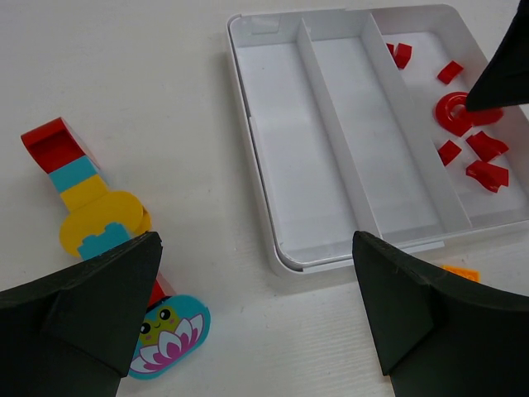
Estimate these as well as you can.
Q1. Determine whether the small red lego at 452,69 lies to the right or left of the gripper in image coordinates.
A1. right

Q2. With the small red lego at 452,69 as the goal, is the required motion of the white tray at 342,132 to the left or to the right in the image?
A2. right

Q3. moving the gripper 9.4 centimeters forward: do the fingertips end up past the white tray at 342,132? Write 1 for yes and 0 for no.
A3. 0

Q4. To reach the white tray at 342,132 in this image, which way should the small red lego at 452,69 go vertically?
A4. down

